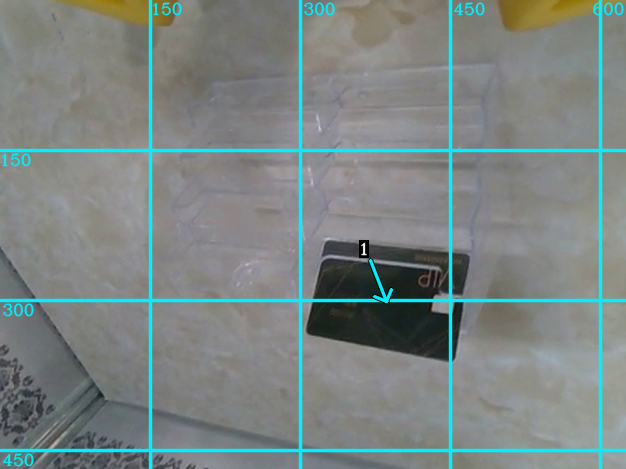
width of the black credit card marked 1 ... 52 mm
